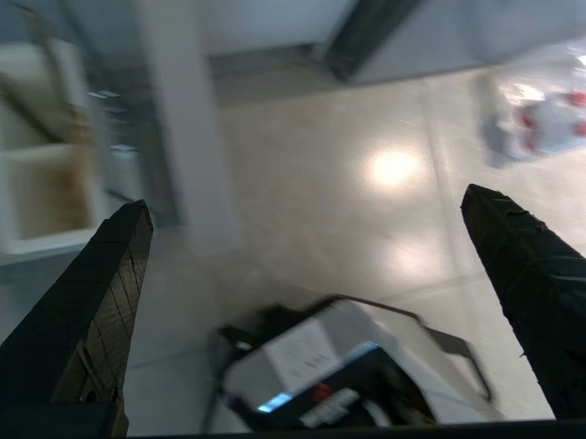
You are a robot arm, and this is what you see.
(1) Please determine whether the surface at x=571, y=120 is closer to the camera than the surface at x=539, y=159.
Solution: Yes.
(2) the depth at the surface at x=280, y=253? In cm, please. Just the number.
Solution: 90.4
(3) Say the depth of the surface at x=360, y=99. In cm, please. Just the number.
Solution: 94.9
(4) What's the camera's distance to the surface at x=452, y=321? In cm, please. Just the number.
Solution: 99.6
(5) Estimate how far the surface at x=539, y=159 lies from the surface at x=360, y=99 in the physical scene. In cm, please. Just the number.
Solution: 51.1
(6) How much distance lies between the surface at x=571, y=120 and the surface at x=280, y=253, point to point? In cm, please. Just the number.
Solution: 71.0
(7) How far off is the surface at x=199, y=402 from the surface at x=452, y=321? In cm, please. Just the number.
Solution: 63.5
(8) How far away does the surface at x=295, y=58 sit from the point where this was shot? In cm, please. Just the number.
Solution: 91.8
